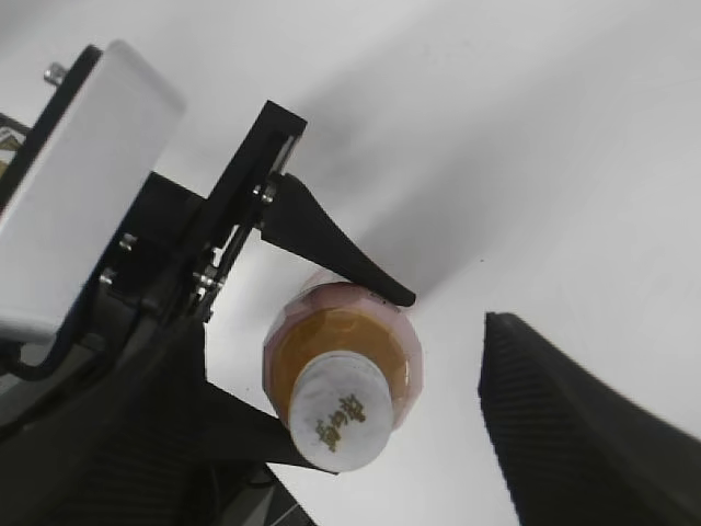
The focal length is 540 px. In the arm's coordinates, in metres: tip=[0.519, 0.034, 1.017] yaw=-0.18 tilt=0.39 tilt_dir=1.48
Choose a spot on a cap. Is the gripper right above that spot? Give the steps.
Cap: pixel (338, 414)
Going straight down, the gripper lands at: (351, 304)
Offset right in the picture ≈ -0.003 m
Offset up in the picture ≈ -0.023 m
Picture right, in the arm's axes = (cos(yaw), sin(yaw)) = (cos(-0.18), sin(-0.18)) = (0.984, -0.179)
Picture up, in the arm's axes = (-sin(yaw), cos(yaw)) = (0.179, 0.984)
Move = offset right × picture right + offset up × picture up = -0.003 × (0.984, -0.179) + (-0.023) × (0.179, 0.984) = (-0.007, -0.022) m
Target = tip + move = (0.519, 0.034) + (-0.007, -0.022) = (0.512, 0.012) m
Length of the move = √((-0.007)² + (-0.022)²) = 0.023 m
Lined up (within 0.02 m)? 0.023 ≥ 0.02, so no
